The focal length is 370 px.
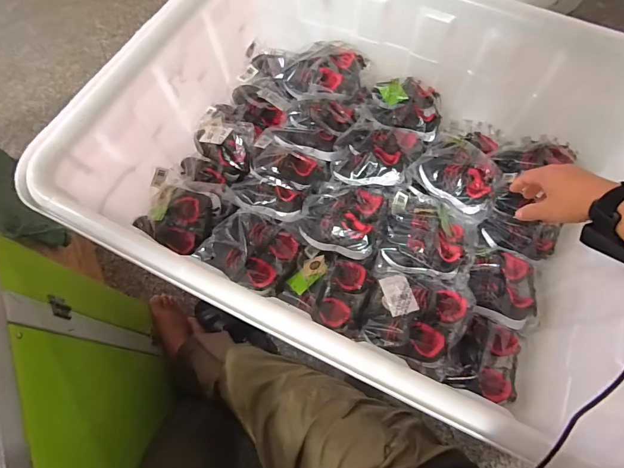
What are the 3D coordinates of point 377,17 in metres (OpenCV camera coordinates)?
(0.145, -0.478, 0.806)

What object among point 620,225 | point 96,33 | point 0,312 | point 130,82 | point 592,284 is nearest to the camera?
point 620,225

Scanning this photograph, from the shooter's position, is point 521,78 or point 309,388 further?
point 521,78

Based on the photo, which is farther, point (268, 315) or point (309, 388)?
point (309, 388)

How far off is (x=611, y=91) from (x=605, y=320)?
0.49m

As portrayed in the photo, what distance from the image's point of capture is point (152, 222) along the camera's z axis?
2.508ft

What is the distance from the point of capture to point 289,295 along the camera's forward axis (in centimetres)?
71.5

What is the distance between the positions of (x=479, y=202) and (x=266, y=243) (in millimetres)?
425

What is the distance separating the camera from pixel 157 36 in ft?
2.27

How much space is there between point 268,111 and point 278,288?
42.4cm

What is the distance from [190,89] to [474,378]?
2.634 feet

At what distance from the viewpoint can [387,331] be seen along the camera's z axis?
649 mm

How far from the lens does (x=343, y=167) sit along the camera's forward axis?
76.2cm

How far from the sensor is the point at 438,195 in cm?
74.5

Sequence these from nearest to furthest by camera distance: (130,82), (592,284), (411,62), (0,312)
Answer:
1. (0,312)
2. (592,284)
3. (130,82)
4. (411,62)

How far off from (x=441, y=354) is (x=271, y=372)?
28.6cm

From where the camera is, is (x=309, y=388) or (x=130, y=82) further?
(x=130, y=82)

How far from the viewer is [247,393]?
0.58 m

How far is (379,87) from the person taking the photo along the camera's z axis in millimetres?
880

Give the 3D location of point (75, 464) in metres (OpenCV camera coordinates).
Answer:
(-0.323, 0.316, 0.515)

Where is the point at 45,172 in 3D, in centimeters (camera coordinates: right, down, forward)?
(-42.0, -9.6, 59.6)

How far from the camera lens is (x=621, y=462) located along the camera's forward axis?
0.42 m

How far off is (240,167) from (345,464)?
0.59 meters
